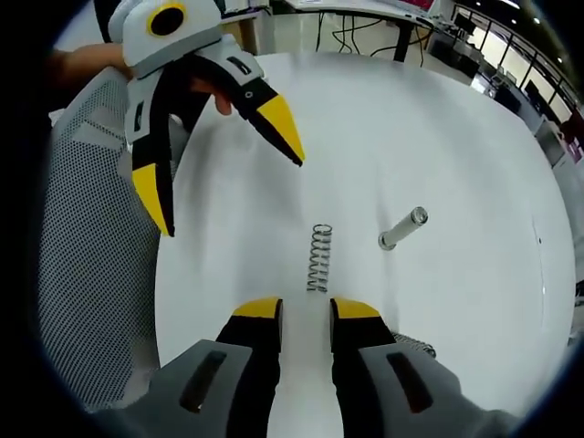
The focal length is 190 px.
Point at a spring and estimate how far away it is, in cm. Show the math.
Position in the image: (319, 259)
Endpoints: (316, 291), (322, 224)
Span in the image = √((322 - 316)² + (291 - 224)²) = 67 px
Real span ≈ 5.5 cm
Depth = focal length × real span / span in the image = 190 × 5.5 / 67 = 15.6 cm
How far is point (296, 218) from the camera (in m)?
0.166
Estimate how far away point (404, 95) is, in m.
0.251
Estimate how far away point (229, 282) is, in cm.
14.5
